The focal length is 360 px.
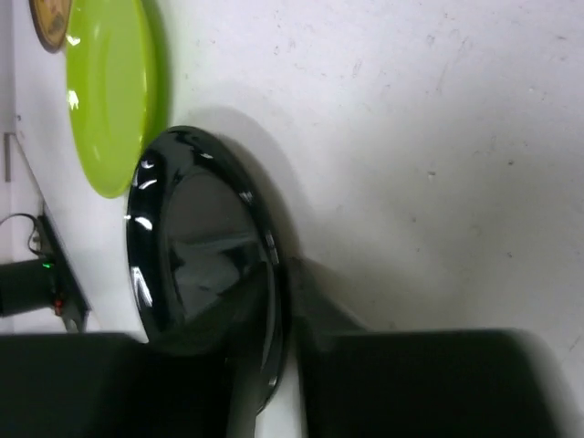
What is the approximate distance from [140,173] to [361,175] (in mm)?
139

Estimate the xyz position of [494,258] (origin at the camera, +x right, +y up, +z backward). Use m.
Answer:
(0.054, -0.010, -0.097)

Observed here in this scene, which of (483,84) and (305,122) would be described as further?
(305,122)

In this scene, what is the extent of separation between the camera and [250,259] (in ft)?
0.506

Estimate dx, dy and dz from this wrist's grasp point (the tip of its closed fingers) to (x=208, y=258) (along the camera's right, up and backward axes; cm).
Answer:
(-3.7, 0.1, -2.8)

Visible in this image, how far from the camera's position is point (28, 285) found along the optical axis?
1.358 ft

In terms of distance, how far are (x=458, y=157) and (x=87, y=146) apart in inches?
11.34

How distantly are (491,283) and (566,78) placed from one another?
5.3 cm

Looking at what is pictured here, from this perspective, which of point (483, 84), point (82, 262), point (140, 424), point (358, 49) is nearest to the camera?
point (140, 424)

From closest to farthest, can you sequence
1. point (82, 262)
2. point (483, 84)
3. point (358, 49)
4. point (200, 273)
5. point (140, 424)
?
point (140, 424), point (483, 84), point (358, 49), point (200, 273), point (82, 262)

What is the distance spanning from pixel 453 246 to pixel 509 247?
0.014 metres

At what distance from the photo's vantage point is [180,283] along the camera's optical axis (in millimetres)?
202

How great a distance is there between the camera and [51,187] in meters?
0.410

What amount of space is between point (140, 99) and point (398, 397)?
0.784ft

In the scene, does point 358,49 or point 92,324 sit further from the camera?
point 92,324

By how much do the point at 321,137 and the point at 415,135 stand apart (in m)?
0.036

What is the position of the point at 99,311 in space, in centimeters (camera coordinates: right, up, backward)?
(-18.9, -8.8, -34.8)

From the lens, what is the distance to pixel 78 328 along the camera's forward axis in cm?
39.9

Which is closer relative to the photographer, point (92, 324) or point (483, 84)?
point (483, 84)

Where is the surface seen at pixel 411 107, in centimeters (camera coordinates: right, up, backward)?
(3.5, 3.4, -10.7)

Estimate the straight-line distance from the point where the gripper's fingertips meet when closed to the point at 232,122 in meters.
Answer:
0.071

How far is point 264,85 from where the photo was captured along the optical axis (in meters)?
0.149

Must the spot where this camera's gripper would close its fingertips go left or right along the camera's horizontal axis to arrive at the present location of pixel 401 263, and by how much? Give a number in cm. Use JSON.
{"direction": "right", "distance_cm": 4.0}

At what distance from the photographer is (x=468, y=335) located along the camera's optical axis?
3.3 cm

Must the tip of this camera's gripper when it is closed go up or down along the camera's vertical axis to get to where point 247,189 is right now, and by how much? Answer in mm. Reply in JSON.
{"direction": "up", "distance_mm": 32}

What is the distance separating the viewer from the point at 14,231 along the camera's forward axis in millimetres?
636

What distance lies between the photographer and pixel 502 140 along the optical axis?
0.092 m
